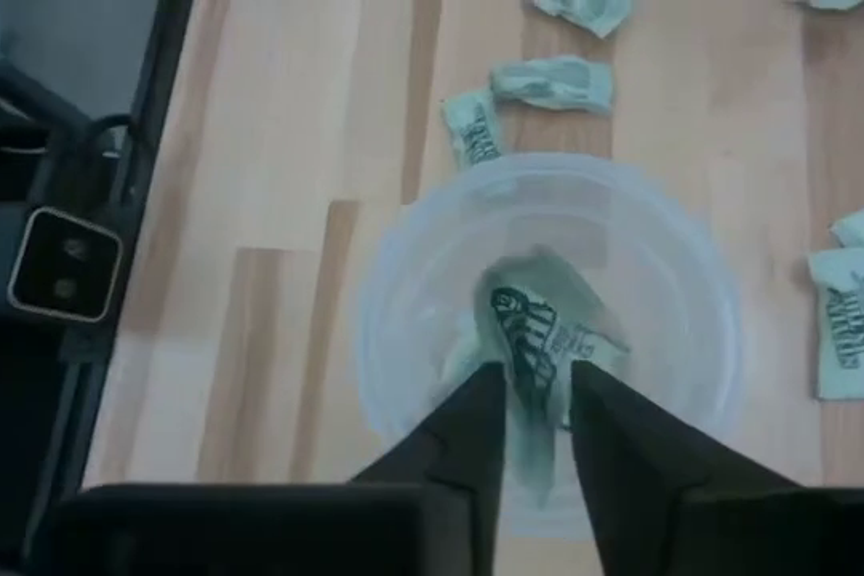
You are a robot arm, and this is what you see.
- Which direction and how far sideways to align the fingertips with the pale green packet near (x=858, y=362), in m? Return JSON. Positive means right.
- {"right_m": 0.14}
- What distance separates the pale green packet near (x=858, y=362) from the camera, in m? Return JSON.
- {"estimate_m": 0.22}
